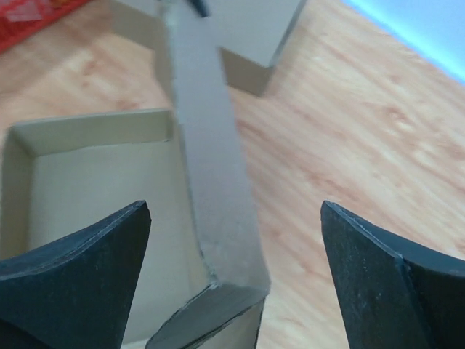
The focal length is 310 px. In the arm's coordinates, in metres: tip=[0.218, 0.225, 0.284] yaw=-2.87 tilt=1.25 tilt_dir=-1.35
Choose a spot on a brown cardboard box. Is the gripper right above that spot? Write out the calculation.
Brown cardboard box: at (253, 23)
Where the gripper would land: (205, 262)
Offset right in the image ≈ 0.058 m
Offset up in the image ≈ 0.334 m
Image right, in the arm's axes = (cos(yaw), sin(yaw)) = (cos(-2.87), sin(-2.87)) = (-0.963, -0.268)
Image up, in the arm's axes = (-sin(yaw), cos(yaw)) = (0.268, -0.963)
Move = offset right · image right + offset up · image up = 0.058 · (-0.963, -0.268) + 0.334 · (0.268, -0.963) = (0.034, -0.337) m
Target = tip + move = (0.218, 0.225) + (0.034, -0.337) = (0.252, -0.112) m
Length of the move = √(0.034² + (-0.337)²) = 0.339 m
Lined up (within 0.02 m)? 0.339 ≥ 0.02, so no
